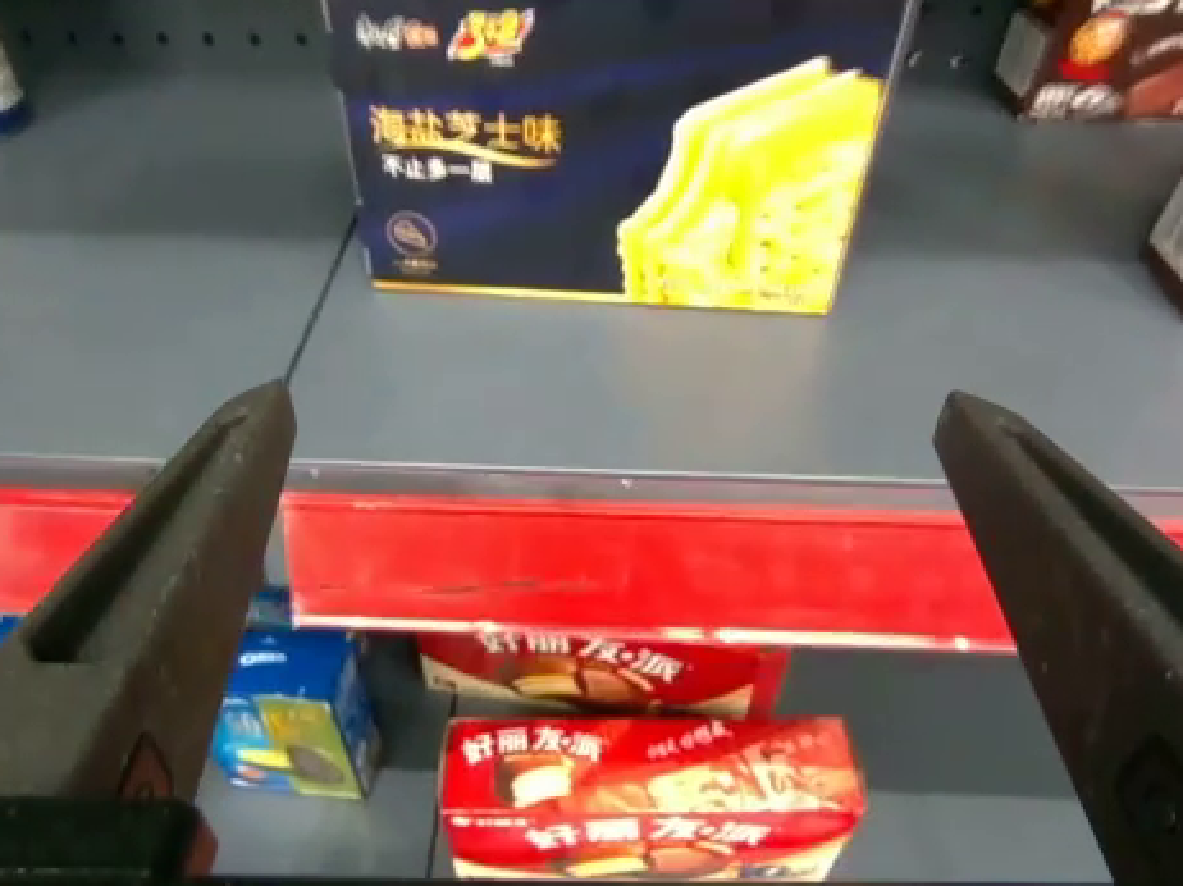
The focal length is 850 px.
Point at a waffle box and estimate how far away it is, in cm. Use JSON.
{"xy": [613, 129], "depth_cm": 26.2}
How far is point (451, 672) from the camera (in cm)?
62.7
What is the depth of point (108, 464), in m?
0.248
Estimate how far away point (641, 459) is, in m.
0.250
